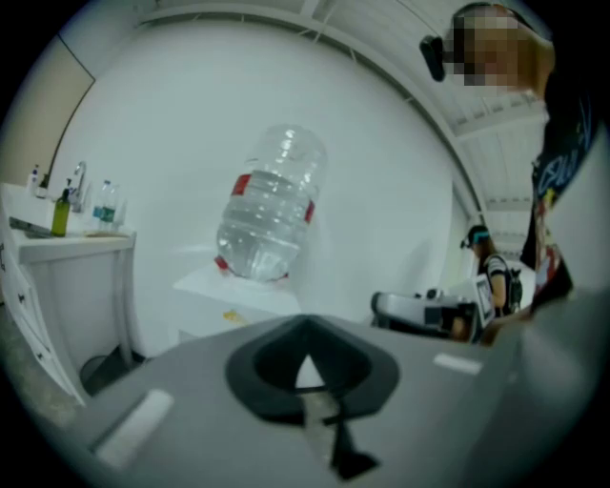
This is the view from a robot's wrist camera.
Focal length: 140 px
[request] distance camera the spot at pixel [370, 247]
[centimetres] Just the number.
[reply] 83.4
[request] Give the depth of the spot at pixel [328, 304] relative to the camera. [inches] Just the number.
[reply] 29.5
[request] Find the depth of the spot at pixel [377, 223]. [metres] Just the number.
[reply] 0.849
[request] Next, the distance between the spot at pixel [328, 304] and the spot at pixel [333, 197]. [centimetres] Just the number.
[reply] 58.2
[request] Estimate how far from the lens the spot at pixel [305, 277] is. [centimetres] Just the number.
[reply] 70.1
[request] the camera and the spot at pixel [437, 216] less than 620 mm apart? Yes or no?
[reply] no
